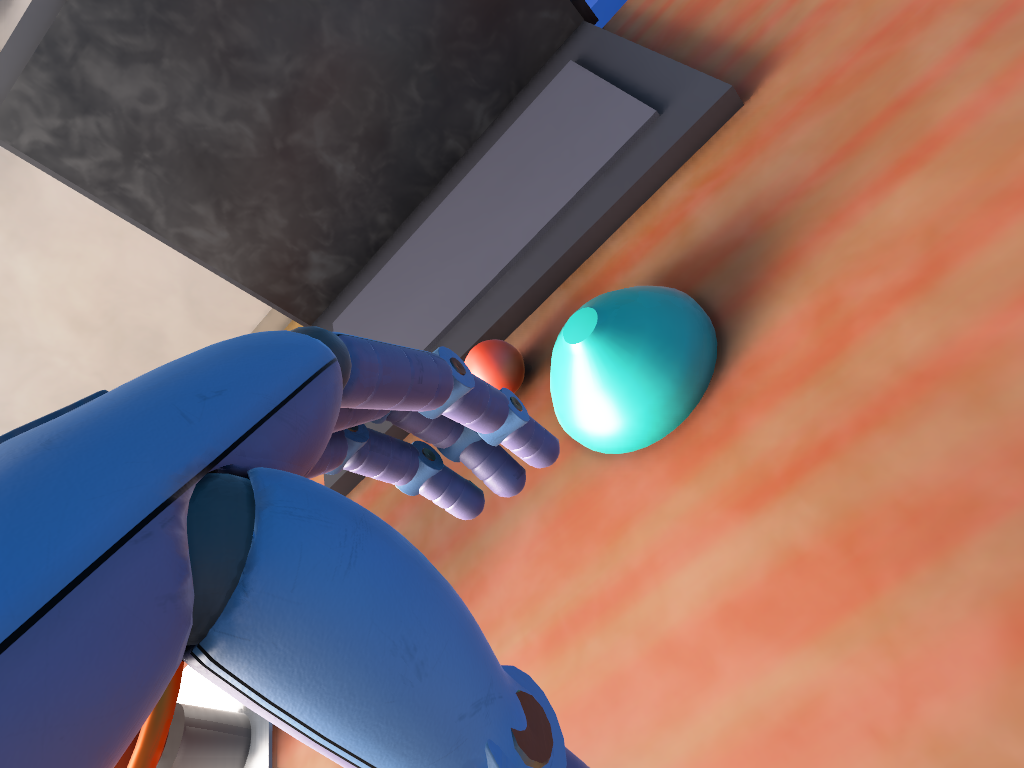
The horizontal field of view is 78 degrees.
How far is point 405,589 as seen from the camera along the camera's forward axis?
8.8 centimetres

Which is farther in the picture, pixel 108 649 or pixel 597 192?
pixel 597 192

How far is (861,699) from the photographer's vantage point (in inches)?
9.28

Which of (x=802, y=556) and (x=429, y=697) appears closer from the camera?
(x=429, y=697)

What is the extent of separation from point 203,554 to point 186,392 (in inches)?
1.02

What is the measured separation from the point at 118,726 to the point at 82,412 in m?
0.040

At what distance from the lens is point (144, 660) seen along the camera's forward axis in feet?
0.219

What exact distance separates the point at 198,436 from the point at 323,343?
0.154ft

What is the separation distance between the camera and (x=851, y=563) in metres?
0.259

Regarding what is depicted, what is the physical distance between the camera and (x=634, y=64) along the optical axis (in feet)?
1.727

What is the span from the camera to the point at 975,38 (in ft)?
1.104

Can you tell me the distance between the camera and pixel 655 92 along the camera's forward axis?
486mm

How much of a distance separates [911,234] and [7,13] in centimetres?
291.4

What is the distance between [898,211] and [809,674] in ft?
0.742

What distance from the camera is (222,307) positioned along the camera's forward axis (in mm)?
2996

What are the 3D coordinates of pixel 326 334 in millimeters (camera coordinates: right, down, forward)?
(-40, -11, 136)

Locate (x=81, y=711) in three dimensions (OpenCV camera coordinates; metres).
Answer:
(-0.041, 0.031, 0.060)

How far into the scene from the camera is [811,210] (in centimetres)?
35.6

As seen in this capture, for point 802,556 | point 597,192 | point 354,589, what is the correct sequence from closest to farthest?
point 354,589 < point 802,556 < point 597,192

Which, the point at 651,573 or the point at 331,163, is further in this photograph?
the point at 331,163

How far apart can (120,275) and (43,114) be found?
259.2 centimetres

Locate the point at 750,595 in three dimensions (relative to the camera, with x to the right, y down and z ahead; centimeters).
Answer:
(10.5, 9.3, 28.1)

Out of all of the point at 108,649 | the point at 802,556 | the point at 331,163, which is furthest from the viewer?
the point at 331,163
